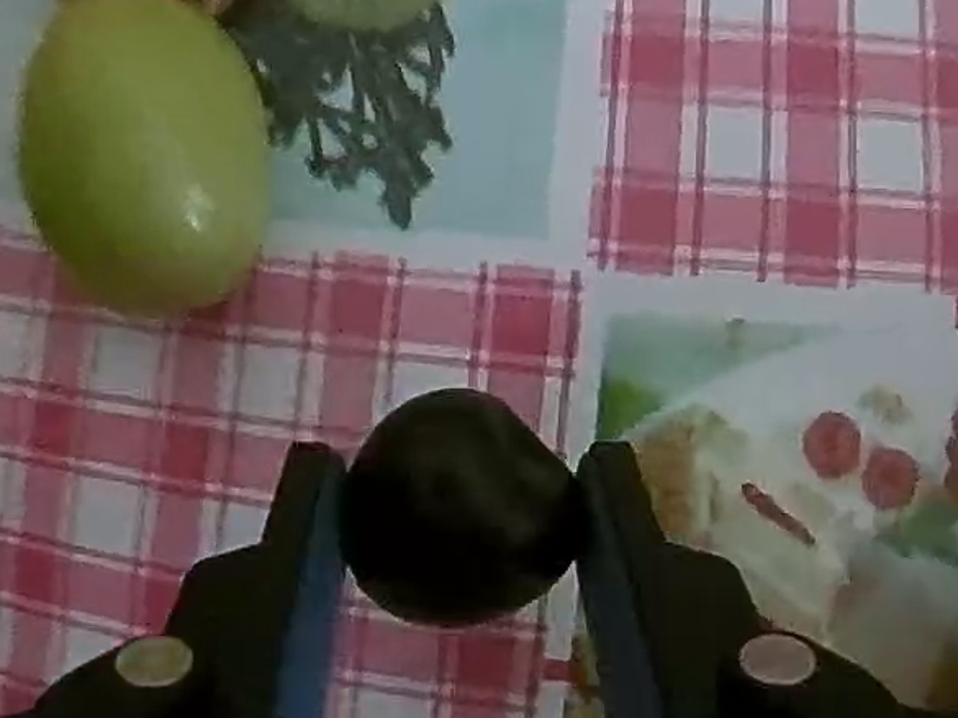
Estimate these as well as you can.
If the robot picked up the dark plum, would it need to carry it left or right to reach the green mango?
1. left
2. right
1
Is the dark plum too wide for gripper fingers that max out at 6 centimeters?
1. No
2. Yes
1
In the image, going from the dark plum to the green mango, is the direction up or down?
1. up
2. down
1
